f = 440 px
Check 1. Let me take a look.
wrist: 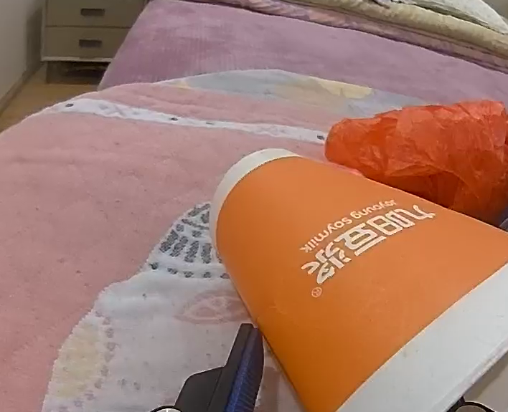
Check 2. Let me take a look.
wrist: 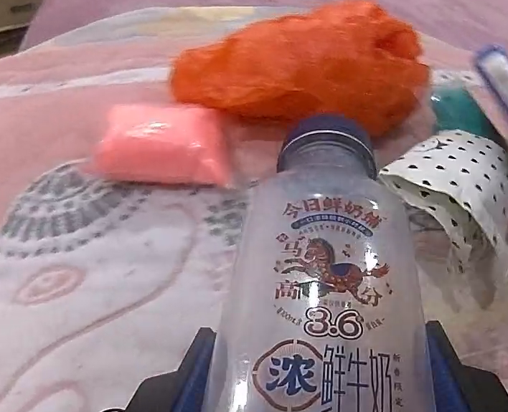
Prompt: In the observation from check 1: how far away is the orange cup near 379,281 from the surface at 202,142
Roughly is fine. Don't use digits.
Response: One hundred sixty-six millimetres.

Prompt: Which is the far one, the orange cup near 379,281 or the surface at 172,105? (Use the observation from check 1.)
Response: The surface at 172,105.

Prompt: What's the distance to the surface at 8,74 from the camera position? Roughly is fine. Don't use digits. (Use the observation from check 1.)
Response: One thousand five hundred fifty-nine millimetres.

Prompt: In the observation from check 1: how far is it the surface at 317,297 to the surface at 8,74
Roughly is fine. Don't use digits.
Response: One thousand eight hundred seventy-six millimetres.

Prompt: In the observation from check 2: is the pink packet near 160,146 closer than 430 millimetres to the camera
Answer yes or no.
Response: Yes.

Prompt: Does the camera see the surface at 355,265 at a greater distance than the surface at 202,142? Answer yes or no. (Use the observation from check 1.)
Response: No.

